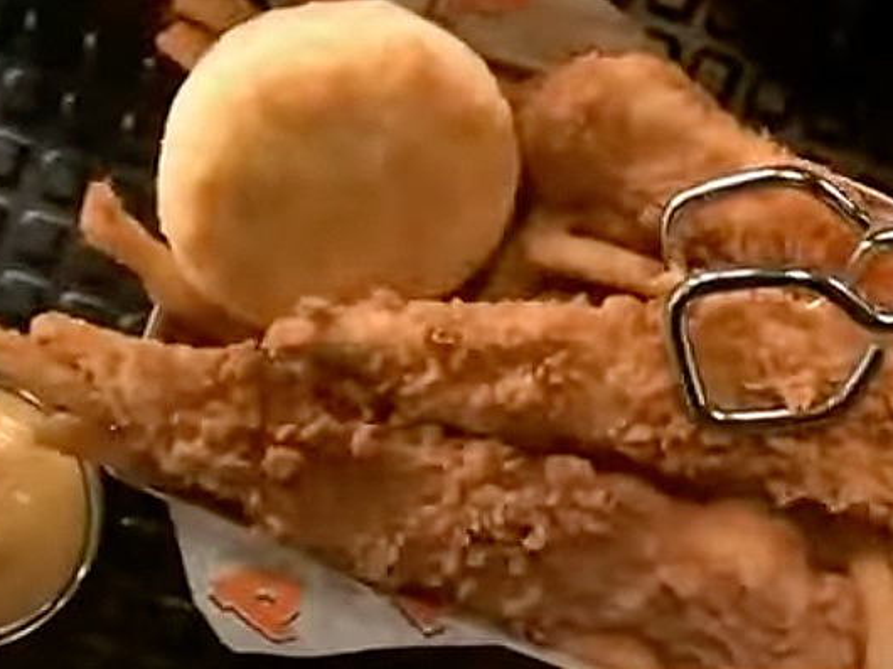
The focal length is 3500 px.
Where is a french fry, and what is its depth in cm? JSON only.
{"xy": [150, 263], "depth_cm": 69.2}
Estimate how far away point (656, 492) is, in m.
0.685
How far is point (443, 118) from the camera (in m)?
0.696
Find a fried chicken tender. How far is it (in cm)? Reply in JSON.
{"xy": [642, 415], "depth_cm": 67.3}
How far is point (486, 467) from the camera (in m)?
0.678
